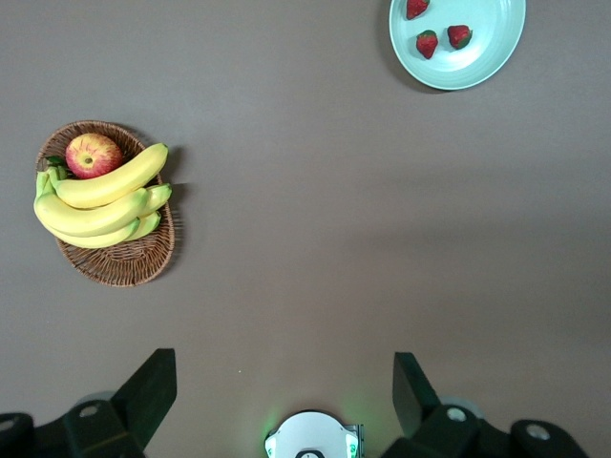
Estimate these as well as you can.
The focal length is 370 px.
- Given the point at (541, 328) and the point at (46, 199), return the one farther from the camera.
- the point at (541, 328)
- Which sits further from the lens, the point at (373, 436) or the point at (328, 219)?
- the point at (373, 436)
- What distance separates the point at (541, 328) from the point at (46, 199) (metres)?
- about 0.87 m
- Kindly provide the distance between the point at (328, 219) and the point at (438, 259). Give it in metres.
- about 0.21 m
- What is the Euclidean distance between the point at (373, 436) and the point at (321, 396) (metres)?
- about 0.15 m
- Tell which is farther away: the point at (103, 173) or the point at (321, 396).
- the point at (321, 396)
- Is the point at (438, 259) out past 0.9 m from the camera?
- no
